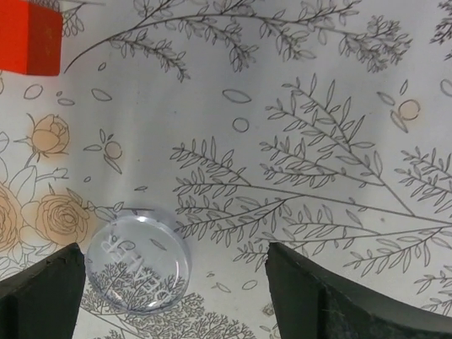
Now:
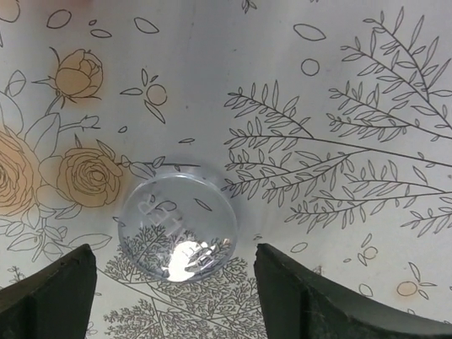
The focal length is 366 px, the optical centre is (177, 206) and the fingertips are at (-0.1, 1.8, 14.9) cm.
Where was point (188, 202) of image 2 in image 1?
[145, 242]
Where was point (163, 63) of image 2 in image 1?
[117, 124]
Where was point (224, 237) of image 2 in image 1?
[179, 274]
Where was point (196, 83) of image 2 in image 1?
[145, 140]
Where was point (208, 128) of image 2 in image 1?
[158, 178]
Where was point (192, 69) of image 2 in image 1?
[141, 129]
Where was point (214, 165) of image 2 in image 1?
[166, 209]
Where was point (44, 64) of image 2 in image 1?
[22, 127]
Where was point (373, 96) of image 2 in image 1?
[299, 148]
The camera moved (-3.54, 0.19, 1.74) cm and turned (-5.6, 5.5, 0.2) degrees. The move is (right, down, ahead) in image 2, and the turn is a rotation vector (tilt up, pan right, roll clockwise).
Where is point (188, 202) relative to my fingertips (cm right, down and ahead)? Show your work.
In image 1: (145, 242)
Lens distortion: small
Without the rotation = (145, 242) rotated by (5.6, -5.5, -0.2) degrees = (109, 206)
Disparity in x = 109 − 188 = -79 px
Pixels from centre = 109 − 177 = -68 px
Depth = (focal length × move right − pixels from centre × move ahead) ÷ disparity = (366 × (-3.54) − (-68) × 1.74) ÷ (-79) = (-1295.64 − (-118.32)) ÷ (-79) = -1177.32 ÷ (-79) = 14.9 cm
Right of the camera = (x − centre x) × depth ÷ focal length = (188 − 177) × 14.9 ÷ 366 = 0.4 cm
Down from the camera = (y − centre y) × depth ÷ focal length = (202 − 206) × 14.9 ÷ 366 = -0.2 cm
Offset = (right, down, depth) − fingertips = (0.4, -0.2, 14.9) − (-0.1, 1.8, 14.9) = (0.5, -2.0, 0.0) cm
Is that point where the fingertips would close? maybe
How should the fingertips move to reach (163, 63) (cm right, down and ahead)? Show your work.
In image 1: (117, 124)
Lens distortion: small
Without the rotation = (117, 124) rotated by (5.6, -5.5, -0.2) degrees = (78, 84)
Disparity in x = 78 − 163 = -85 px
Pixels from centre = 78 − 177 = -99 px
Depth = (focal length × move right − pixels from centre × move ahead) ÷ disparity = (366 × (-3.54) − (-99) × 1.74) ÷ (-85) = (-1295.64 − (-172.26)) ÷ (-85) = -1123.38 ÷ (-85) = 13.2 cm
Right of the camera = (x − centre x) × depth ÷ focal length = (163 − 177) × 13.2 ÷ 366 = -0.5 cm
Down from the camera = (y − centre y) × depth ÷ focal length = (63 − 206) × 13.2 ÷ 366 = -5.2 cm
Offset = (right, down, depth) − fingertips = (-0.5, -5.2, 13.2) − (-0.1, 1.8, 14.9) = (-0.4, -7.0, -1.7) cm
Is that point where the fingertips would close? no
